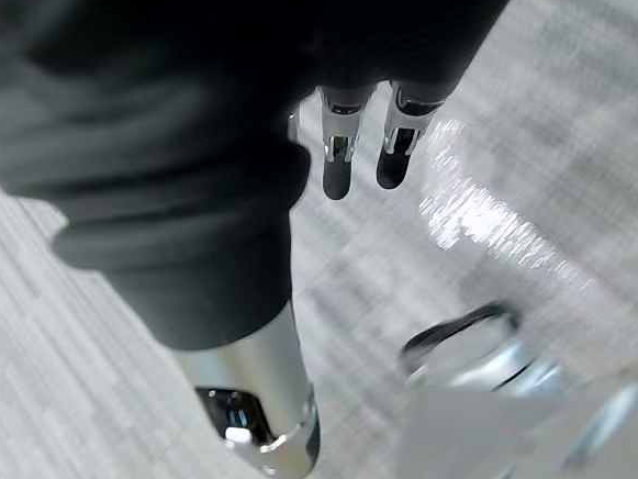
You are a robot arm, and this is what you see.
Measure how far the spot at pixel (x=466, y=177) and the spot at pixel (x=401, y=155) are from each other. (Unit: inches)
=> 18 inches.
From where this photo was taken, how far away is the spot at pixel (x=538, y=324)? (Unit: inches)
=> 19 inches.
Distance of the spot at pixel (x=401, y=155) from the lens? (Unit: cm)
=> 14 centimetres.
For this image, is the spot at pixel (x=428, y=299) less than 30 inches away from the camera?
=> Yes.
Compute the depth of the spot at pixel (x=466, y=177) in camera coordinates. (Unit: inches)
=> 22 inches.
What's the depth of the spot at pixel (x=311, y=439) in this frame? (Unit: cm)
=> 9 centimetres.
